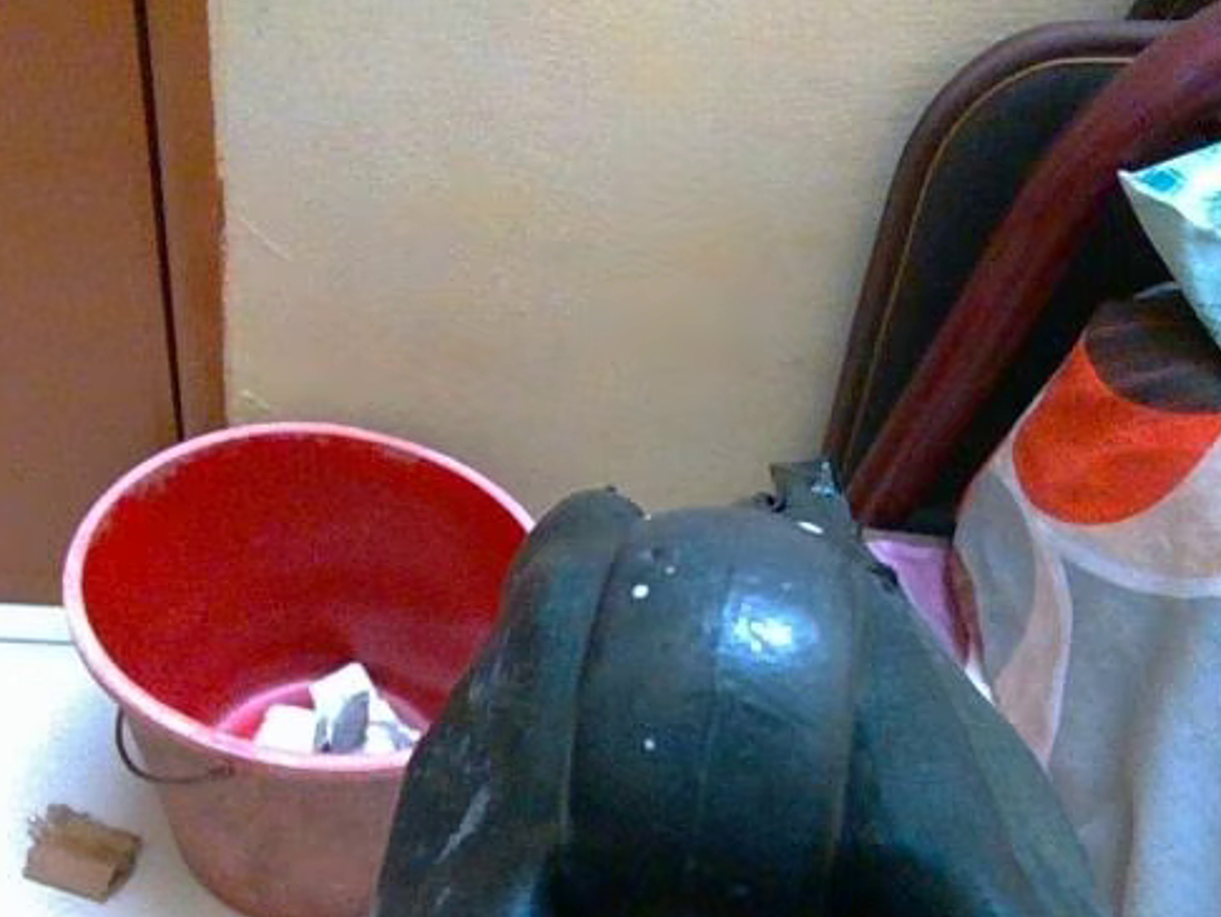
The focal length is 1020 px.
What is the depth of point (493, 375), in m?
0.732
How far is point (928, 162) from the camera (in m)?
0.597
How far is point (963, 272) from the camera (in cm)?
62.9
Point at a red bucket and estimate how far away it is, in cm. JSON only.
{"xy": [267, 556], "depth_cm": 74.4}
